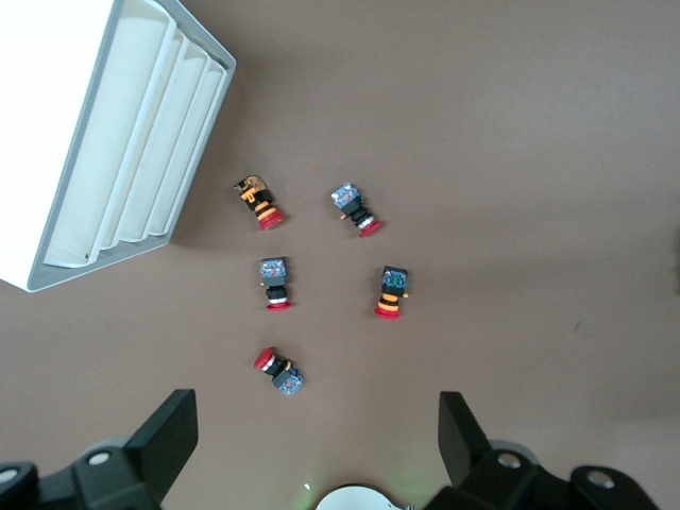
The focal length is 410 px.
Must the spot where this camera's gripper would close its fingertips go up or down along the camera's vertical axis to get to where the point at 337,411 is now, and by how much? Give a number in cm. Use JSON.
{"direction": "down", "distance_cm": 18.8}

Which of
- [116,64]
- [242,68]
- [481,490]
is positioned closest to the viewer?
[481,490]

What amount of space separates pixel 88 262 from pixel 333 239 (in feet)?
1.05

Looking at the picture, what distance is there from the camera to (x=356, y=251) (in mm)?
624

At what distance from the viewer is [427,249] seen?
622 mm

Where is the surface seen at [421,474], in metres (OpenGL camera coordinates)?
(0.133, -0.367, -0.698)

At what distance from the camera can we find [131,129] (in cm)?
40.8

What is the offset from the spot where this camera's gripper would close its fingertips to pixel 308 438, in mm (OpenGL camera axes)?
(-48, -237, -523)

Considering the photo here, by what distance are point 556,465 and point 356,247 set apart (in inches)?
19.98

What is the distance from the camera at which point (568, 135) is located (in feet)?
1.93

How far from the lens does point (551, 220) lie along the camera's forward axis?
2.010 ft

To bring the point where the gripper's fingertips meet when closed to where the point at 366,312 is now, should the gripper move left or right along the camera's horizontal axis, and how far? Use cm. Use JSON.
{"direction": "right", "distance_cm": 4.6}

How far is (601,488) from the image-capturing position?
0.09m

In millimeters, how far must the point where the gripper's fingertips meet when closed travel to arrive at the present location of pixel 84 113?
314

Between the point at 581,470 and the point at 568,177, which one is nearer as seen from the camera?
the point at 581,470

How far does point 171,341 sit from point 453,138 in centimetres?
53.4

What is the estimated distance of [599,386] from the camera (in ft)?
2.18

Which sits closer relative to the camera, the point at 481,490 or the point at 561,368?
the point at 481,490

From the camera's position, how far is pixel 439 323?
2.117 feet

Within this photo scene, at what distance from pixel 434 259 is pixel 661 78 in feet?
1.32

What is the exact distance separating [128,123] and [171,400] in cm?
35.4

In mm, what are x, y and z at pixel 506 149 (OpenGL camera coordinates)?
(236, 160, -593)

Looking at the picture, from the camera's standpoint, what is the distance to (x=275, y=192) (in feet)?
2.00

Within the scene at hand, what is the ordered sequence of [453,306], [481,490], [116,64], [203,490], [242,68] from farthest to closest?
1. [203,490]
2. [453,306]
3. [242,68]
4. [116,64]
5. [481,490]

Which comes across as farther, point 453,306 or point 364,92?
point 453,306

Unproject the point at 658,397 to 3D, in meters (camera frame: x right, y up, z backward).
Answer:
(0.514, -0.226, -0.666)

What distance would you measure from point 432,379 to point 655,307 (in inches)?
14.31
